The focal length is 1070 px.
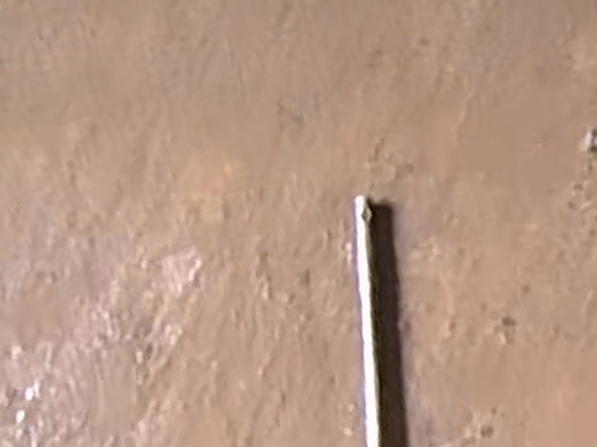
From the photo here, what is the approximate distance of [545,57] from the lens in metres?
1.119

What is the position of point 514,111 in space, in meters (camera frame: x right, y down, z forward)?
(0.223, -0.116, 1.094)

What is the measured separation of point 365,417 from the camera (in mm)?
957

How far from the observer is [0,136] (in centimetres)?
110.7

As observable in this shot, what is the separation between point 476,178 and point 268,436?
0.325 metres

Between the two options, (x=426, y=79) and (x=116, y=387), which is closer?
(x=116, y=387)

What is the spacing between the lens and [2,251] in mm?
1056

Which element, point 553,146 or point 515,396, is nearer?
point 515,396

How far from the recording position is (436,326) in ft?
3.245

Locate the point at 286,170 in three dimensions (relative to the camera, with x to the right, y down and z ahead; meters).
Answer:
(-0.012, -0.053, 1.075)

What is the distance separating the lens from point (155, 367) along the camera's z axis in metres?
0.988

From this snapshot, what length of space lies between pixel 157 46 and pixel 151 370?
1.168ft

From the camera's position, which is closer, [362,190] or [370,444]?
[370,444]

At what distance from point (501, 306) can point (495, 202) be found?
0.373 feet

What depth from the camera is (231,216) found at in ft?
3.456

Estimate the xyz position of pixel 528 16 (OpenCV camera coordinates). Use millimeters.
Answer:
(251, -226, 1146)

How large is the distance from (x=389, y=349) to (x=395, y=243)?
0.358 ft

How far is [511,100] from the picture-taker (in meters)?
1.100

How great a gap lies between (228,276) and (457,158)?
0.257 meters

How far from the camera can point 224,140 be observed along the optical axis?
1.093 metres

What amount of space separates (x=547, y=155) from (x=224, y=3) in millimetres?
383
